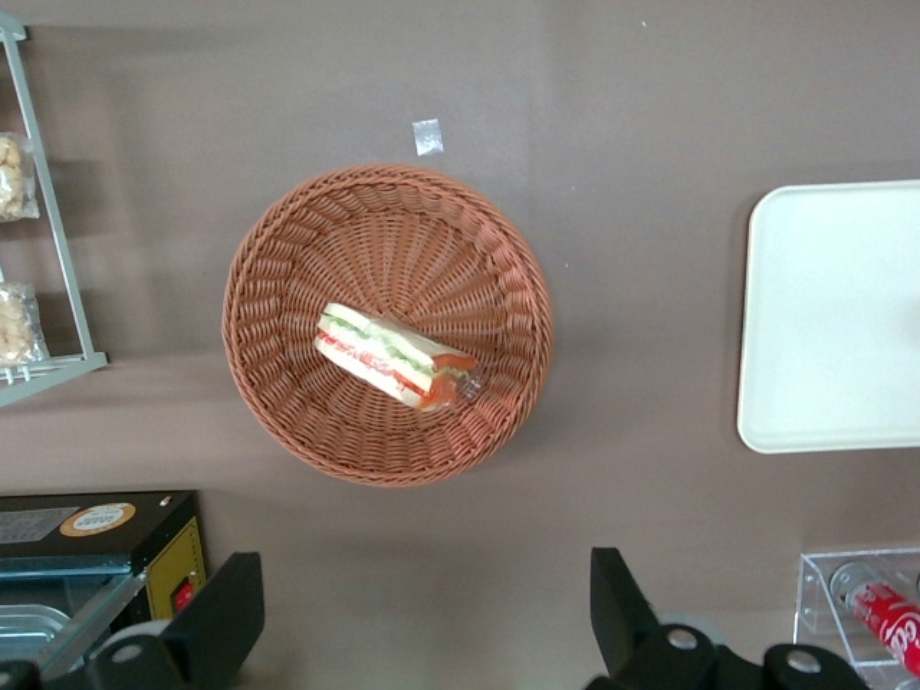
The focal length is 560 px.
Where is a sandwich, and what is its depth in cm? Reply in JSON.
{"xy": [393, 358], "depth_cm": 45.6}
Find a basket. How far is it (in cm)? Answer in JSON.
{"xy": [288, 243], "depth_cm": 50.6}
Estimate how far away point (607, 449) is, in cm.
58.0
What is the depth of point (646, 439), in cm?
57.7
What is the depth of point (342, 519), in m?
0.601
